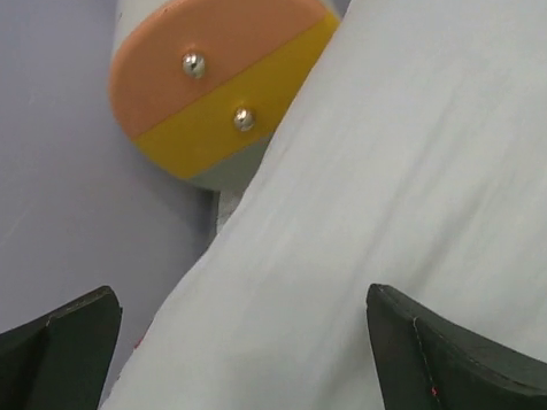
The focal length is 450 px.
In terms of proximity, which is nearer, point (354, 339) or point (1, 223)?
point (354, 339)

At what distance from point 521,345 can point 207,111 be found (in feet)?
1.160

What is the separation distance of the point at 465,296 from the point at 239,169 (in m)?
0.388

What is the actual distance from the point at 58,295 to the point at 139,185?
0.167m

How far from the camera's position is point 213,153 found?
49.5 centimetres

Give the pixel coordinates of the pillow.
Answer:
(444, 164)

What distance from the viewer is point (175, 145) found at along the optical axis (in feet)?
1.552

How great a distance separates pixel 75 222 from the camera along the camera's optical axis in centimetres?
43.0

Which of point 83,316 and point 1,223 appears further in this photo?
point 1,223

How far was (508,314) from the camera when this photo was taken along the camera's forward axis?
0.162 m

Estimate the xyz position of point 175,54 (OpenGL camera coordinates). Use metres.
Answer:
(-0.085, 0.129, -0.396)

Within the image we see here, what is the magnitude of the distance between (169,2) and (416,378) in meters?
0.345

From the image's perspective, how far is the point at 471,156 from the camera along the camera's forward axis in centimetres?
18.1

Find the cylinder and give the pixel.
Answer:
[220,72]

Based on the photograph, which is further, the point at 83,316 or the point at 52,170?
the point at 52,170

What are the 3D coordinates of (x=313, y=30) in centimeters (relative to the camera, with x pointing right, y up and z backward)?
(3.4, 14.9, -39.9)

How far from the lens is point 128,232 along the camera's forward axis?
19.22 inches

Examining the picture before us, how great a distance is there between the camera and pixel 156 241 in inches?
20.72

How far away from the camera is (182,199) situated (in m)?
0.585
